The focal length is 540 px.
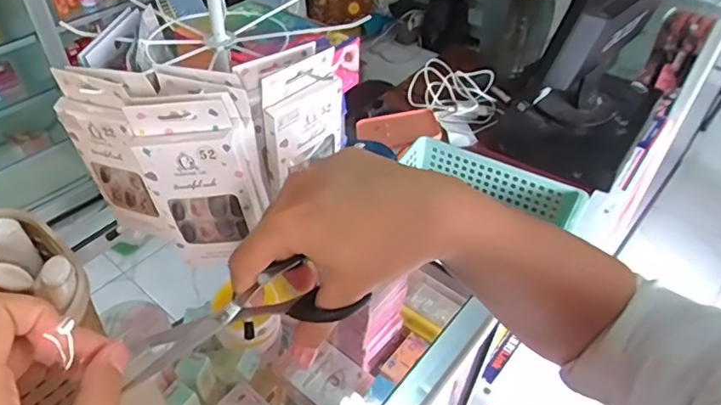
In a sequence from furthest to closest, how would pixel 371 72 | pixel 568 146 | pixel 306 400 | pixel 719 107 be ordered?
pixel 371 72 > pixel 719 107 > pixel 568 146 > pixel 306 400

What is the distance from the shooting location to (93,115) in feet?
1.187

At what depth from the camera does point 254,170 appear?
0.381 metres

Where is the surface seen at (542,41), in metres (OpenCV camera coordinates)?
(0.400, -0.356, 1.206)

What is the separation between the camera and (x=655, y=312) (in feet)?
1.223

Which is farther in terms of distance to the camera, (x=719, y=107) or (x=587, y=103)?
(x=719, y=107)

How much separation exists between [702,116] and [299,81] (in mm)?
2106

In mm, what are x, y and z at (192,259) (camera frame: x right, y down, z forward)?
(-131, 44, 417)

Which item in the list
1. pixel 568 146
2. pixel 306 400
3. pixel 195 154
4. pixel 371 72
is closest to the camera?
pixel 195 154

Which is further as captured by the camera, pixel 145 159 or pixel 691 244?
pixel 691 244

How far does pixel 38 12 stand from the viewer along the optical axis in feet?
4.942

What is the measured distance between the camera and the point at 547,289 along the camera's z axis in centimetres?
36.5

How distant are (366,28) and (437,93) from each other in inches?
67.73

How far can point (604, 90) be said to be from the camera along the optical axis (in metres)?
1.039

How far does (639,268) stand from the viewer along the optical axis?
1781 mm

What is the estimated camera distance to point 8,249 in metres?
0.435

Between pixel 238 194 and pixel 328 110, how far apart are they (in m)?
0.096

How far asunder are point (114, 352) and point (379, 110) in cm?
86.4

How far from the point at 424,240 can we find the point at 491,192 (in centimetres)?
68.6

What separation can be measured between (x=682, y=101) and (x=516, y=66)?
1.052ft

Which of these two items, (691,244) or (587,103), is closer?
(587,103)

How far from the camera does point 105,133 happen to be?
36.7 centimetres

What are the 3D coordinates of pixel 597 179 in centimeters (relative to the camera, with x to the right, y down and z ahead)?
(41.7, -4.0, 97.0)
